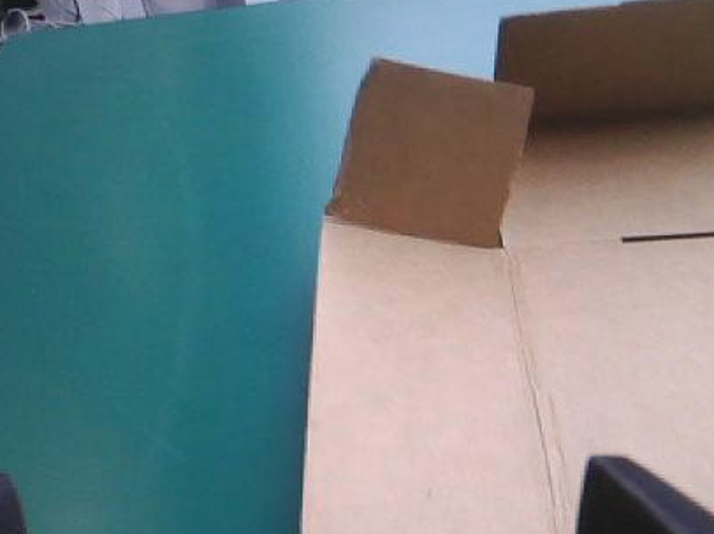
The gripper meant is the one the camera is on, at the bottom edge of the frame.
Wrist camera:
The forward distance from the fingertips along the gripper's pointing direction to the brown box at pixel [656, 308] is 28.2 centimeters.
In the left-right direction, the brown box at pixel [656, 308] is displaced from the claw by 17.3 centimeters to the right.
